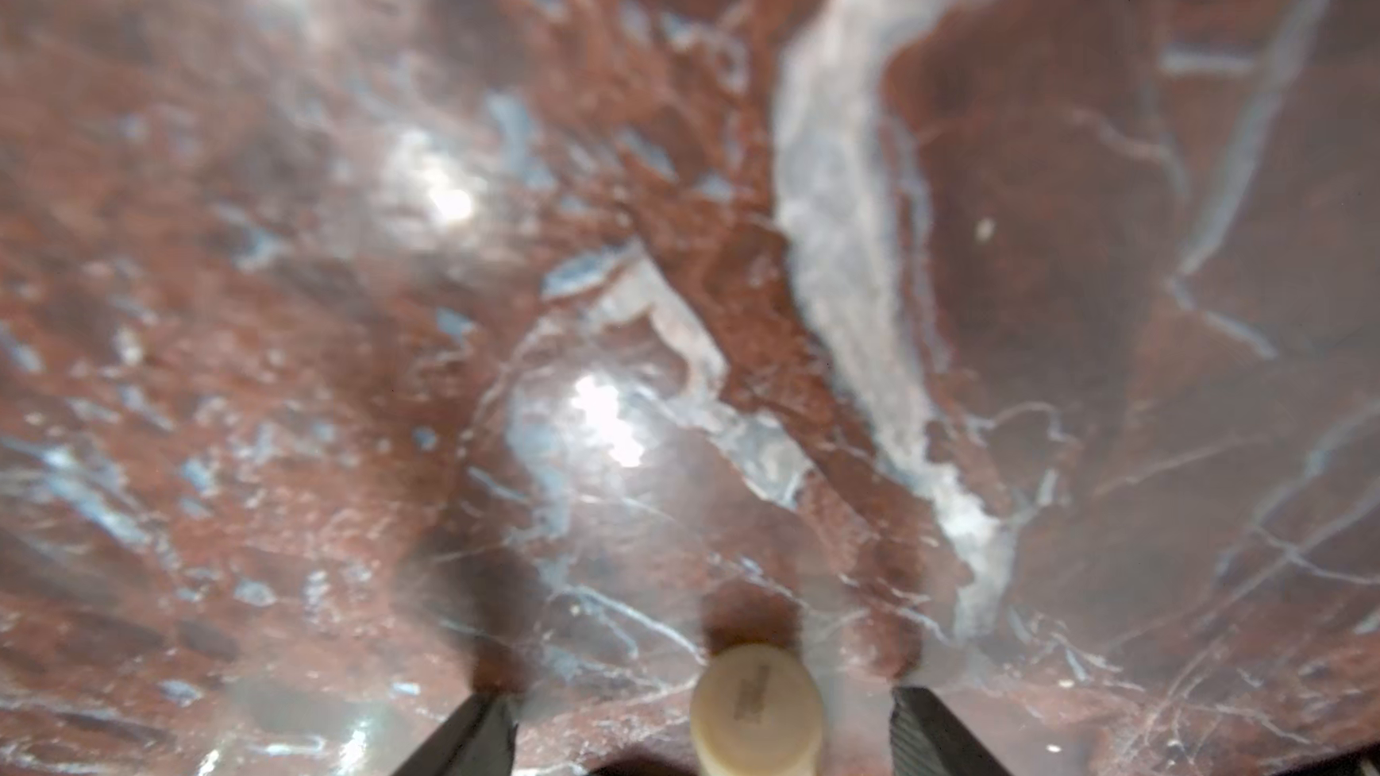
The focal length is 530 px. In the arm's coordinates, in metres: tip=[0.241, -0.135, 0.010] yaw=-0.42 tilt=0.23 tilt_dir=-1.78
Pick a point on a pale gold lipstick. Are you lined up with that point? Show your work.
Pale gold lipstick: at (756, 734)
Where the gripper would land: (698, 717)
Offset right in the picture: about 0.008 m
Offset up in the picture: about 0.022 m, after correcting for the viewing angle (in raw pixels, the point is below the landing spot)
Picture right, in the arm's axes = (cos(yaw), sin(yaw)) = (cos(-0.42), sin(-0.42)) = (0.913, -0.408)
Picture up, in the arm's axes = (-sin(yaw), cos(yaw)) = (0.408, 0.913)
Move = offset right * picture right + offset up * picture up = 0.008 * (0.913, -0.408) + 0.022 * (0.408, 0.913) = (0.016, 0.017) m
Target = tip + move = (0.241, -0.135) + (0.016, 0.017) = (0.257, -0.118) m
Distance to move = sqrt(0.016^2 + 0.017^2) = 0.023 m
Lined up (within 0.02 m)? 0.023 >= 0.02, so no
